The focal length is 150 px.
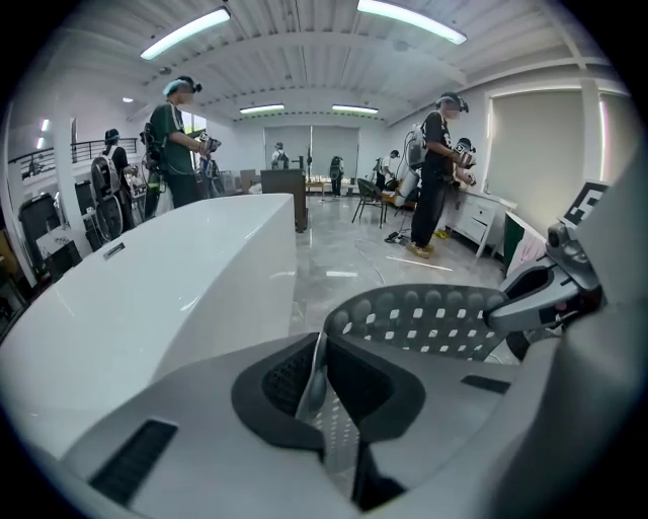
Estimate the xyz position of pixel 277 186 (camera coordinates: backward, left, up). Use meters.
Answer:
(-1.580, 0.501, 0.816)

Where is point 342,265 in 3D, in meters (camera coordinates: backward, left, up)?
(-1.279, -0.167, -0.051)

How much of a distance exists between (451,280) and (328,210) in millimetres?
2476

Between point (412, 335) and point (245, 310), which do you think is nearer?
point (412, 335)

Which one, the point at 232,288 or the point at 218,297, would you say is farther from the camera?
the point at 232,288

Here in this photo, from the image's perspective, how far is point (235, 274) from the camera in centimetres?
23.1

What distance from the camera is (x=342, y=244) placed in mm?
1635

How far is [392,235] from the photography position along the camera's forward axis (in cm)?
182.5

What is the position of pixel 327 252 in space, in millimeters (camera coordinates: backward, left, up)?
(-1461, -44, 59)

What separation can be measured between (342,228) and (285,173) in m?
1.024

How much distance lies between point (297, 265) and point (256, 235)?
939 mm

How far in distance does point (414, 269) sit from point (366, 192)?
4.556 ft

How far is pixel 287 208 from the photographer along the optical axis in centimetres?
69.6

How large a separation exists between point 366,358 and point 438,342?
5.71 inches

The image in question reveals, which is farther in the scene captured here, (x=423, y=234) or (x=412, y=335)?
(x=423, y=234)

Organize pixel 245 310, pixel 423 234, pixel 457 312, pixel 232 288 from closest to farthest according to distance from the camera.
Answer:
1. pixel 457 312
2. pixel 232 288
3. pixel 245 310
4. pixel 423 234

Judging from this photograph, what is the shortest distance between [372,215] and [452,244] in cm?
152.9

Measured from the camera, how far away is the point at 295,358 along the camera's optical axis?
7.8 centimetres

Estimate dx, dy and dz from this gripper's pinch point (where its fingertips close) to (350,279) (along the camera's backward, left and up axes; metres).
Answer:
(-1.005, -0.198, -0.096)

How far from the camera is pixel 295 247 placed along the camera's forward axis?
1024 millimetres

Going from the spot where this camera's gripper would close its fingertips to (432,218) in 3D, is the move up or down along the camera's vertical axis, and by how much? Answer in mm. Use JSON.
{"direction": "up", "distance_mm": 451}

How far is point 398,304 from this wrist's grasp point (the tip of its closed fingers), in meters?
0.075

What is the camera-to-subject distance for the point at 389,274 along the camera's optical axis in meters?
1.178

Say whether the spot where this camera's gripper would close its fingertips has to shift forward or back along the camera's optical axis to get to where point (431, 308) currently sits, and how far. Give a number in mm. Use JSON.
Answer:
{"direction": "forward", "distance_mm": 31}

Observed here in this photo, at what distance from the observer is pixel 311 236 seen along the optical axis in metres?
1.799

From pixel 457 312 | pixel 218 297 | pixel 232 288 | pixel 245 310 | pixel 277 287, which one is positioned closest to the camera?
pixel 457 312

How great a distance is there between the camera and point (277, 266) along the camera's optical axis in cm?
53.7
